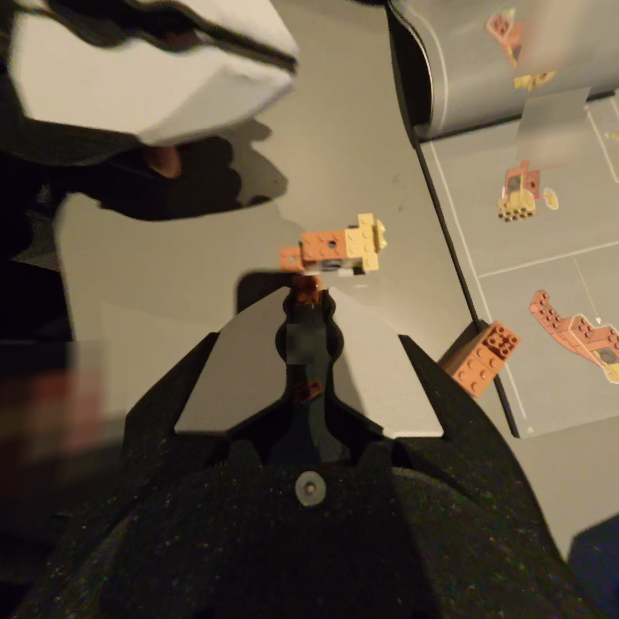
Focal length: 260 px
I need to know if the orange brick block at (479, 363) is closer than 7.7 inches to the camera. yes
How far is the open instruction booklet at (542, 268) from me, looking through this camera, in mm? Its depth is about 154 millimeters.
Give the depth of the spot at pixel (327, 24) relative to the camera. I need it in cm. 18.5 centimeters or so.
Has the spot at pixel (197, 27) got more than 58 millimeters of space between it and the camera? yes
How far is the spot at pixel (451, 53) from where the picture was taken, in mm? 138 millimeters.
